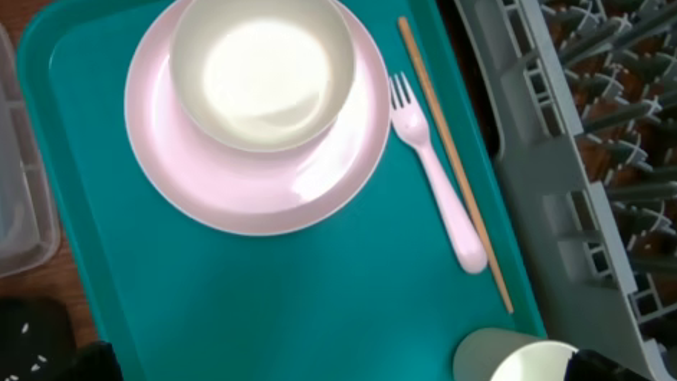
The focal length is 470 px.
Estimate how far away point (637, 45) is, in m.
0.36
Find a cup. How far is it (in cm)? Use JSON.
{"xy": [509, 364], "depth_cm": 27.3}
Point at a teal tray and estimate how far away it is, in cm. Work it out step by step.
Pixel: (286, 335)
Edge pixels: (80, 277), (485, 152)
Span in the image = √((485 − 80)² + (277 − 152)²) = 424 px
True span ≈ 30.2 cm
Distance = focal length × true span ÷ span in the image = 470 × 30.2 ÷ 424 = 33.5 cm
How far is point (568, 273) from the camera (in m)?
0.31
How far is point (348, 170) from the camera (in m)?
0.34
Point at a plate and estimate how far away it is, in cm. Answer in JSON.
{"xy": [250, 193], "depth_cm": 34.0}
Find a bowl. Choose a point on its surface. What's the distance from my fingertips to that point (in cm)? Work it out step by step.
Where the fingertips would meet: at (338, 367), depth ≈ 9.5 cm
Bowl: at (263, 43), depth ≈ 34.4 cm
Ahead = object depth − fingertip depth = 34.4 − 9.5 = 24.9 cm
Right of the fingertips ≈ -5.8 cm
Down from the fingertips ≈ -15.1 cm
Distance = √(ahead² + right² + down²) = √(24.9² + (-5.8)² + (-15.1)²) = 29.7 cm
